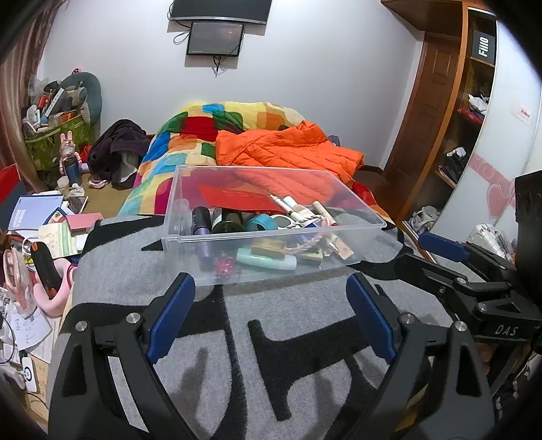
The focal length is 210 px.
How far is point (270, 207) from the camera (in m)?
0.301
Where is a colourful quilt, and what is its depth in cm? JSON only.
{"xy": [185, 141], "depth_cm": 70.2}
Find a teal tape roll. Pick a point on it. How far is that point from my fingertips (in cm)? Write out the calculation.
Where the fingertips would meet: pixel (270, 272), depth ≈ 13.1 cm
Teal tape roll: pixel (262, 222), depth ≈ 25.9 cm
Ahead = object depth − fingertip depth = 25.9 − 13.1 = 12.8 cm
Right of the fingertips ≈ -1.0 cm
Down from the fingertips ≈ -3.0 cm
Straight-line distance = √(ahead² + right² + down²) = √(12.8² + (-1.0)² + (-3.0)²) = 13.2 cm
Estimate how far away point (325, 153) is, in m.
0.662
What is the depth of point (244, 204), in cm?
27.8
